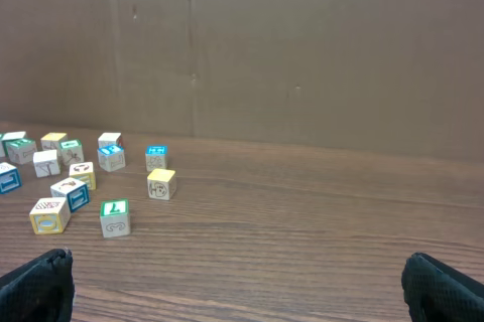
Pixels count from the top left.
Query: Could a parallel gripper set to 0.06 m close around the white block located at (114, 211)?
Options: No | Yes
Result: Yes
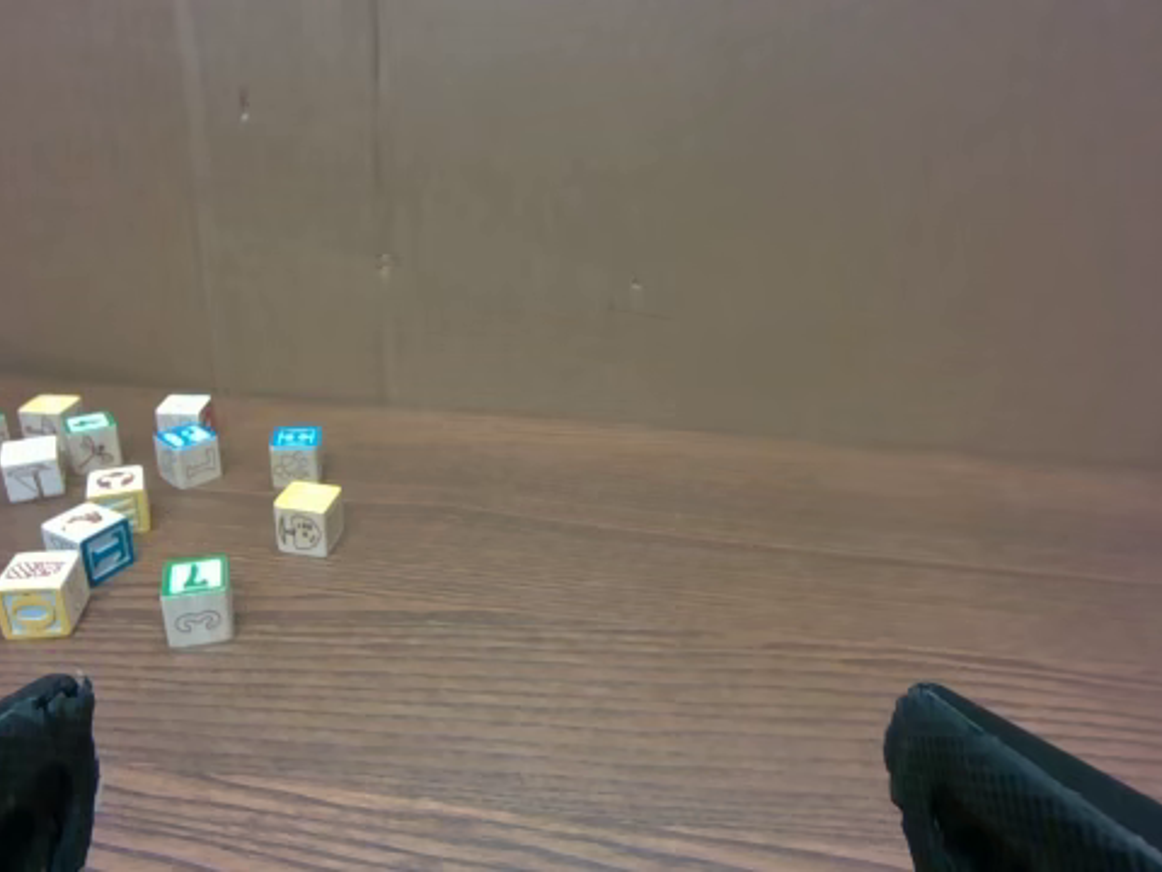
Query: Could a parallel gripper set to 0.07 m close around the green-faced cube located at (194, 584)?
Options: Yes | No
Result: Yes
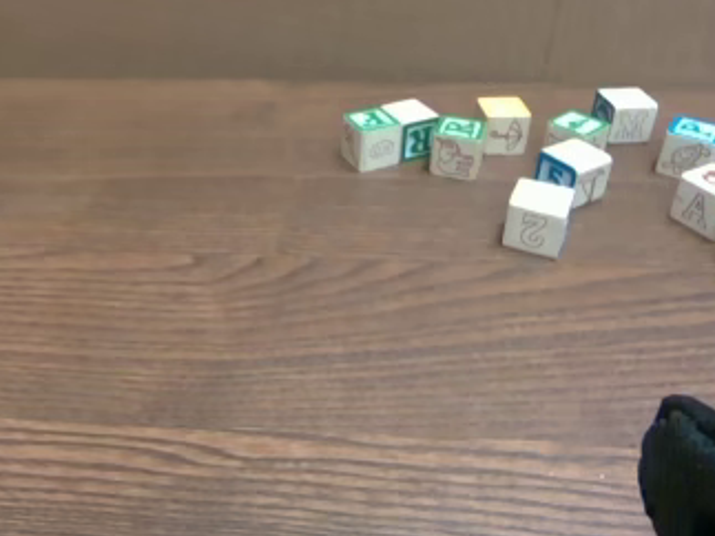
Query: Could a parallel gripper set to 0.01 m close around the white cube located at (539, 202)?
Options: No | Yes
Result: No
